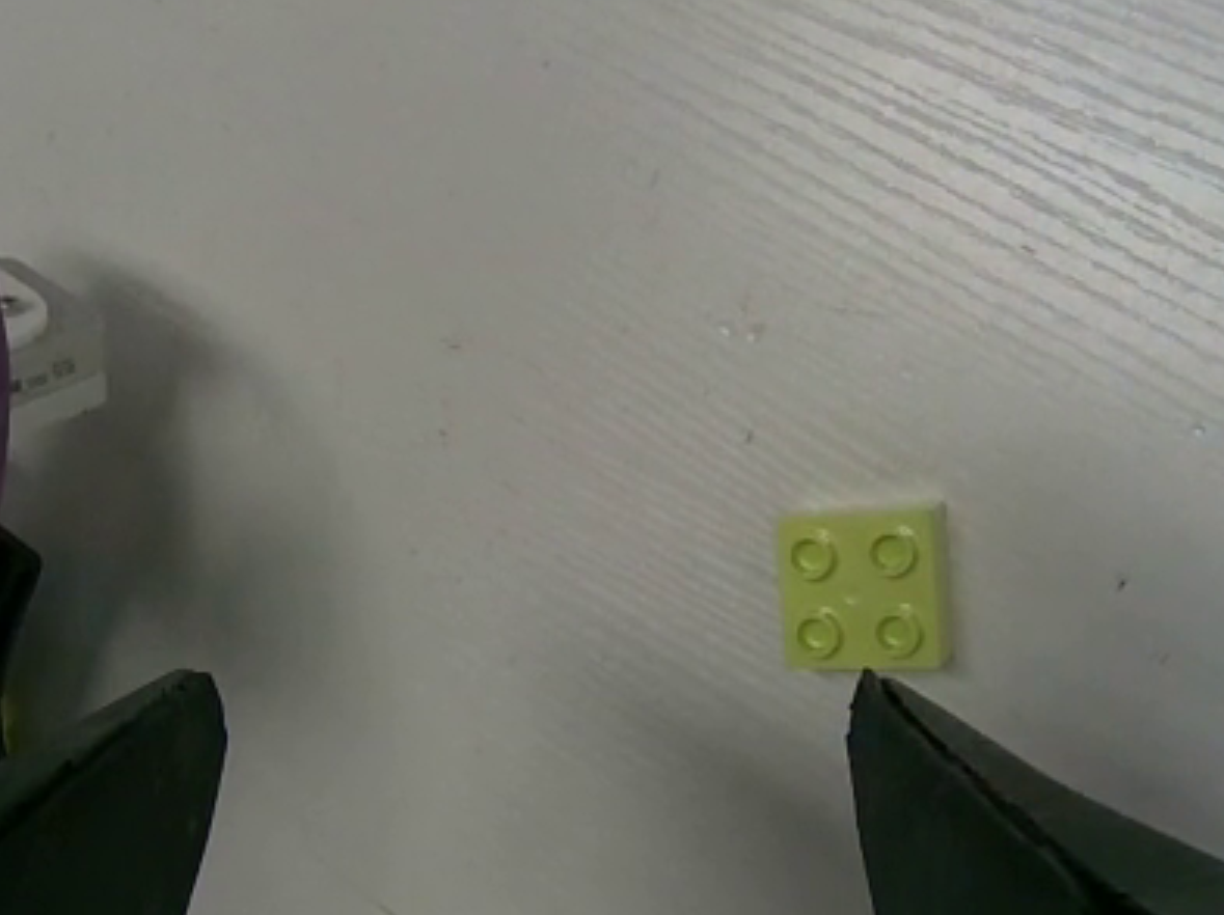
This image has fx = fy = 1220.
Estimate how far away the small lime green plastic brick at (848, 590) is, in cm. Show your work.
Actual size ≈ 3.2 cm
Endpoints: (782, 594), (941, 586)
Size in pixels = √((941 - 782)² + (594 - 586)²) = 159 px
Depth = focal length · actual size / size in pixels = 1220 · 3.2 / 159 = 24.6 cm
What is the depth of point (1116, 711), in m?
0.24
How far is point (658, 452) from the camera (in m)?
0.28
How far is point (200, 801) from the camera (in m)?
0.14
